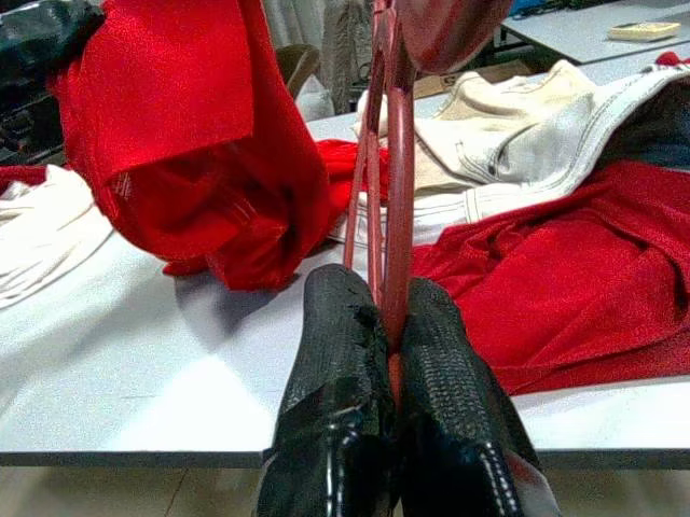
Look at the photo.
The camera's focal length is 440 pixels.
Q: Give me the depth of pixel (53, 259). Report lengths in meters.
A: 0.498 m
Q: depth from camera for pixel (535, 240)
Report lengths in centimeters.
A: 27.6 cm
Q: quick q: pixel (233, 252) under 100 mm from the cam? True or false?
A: False
